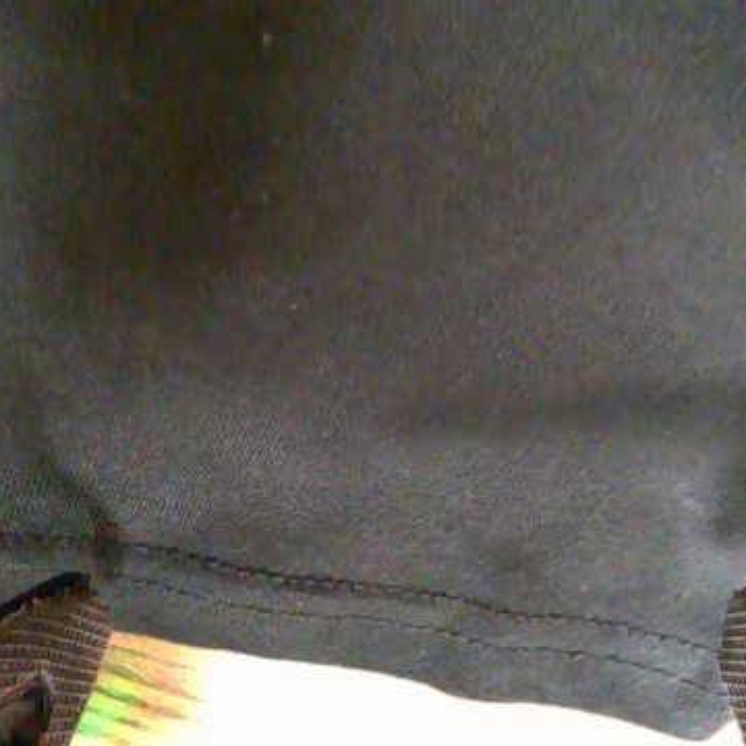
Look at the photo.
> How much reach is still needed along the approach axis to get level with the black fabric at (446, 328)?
1.2 centimeters
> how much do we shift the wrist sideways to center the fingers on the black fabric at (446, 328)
0.5 centimeters to the right
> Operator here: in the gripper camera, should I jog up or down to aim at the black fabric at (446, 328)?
Up
